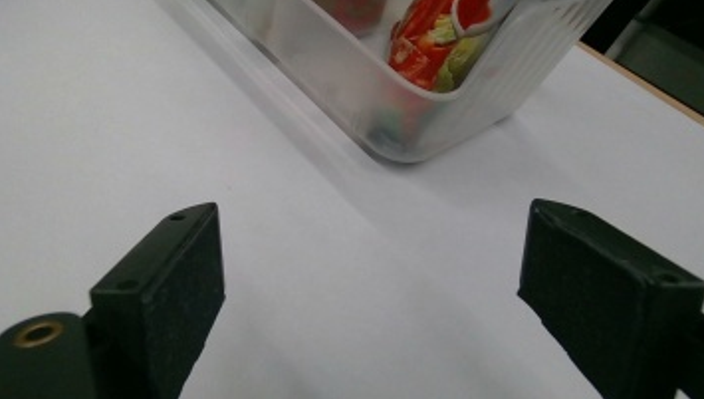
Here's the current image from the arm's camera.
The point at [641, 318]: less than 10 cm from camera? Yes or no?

Yes.

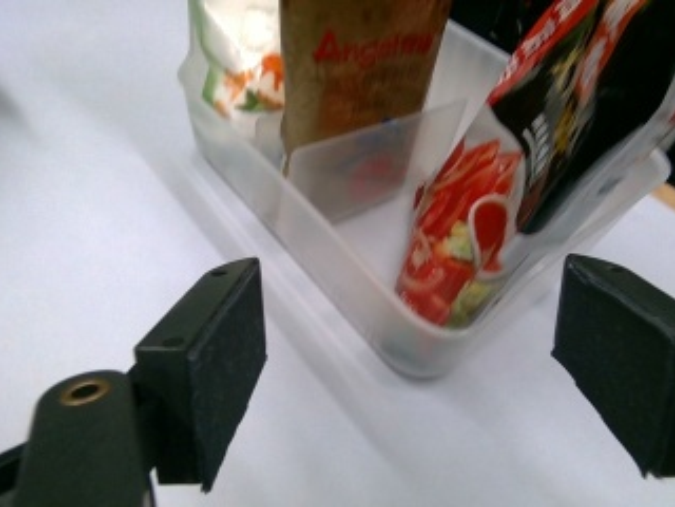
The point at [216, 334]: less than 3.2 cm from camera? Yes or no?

No.

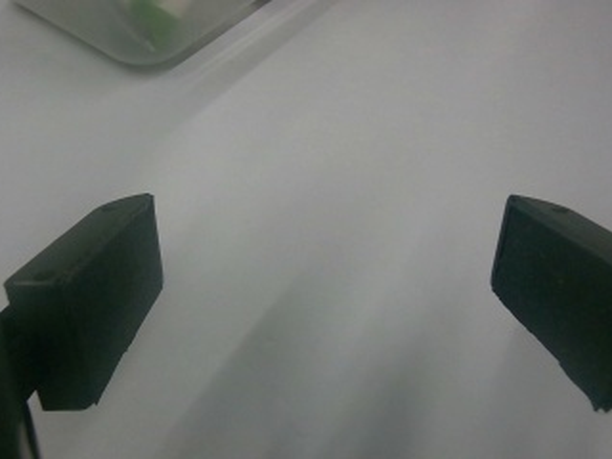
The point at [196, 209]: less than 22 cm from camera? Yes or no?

Yes.

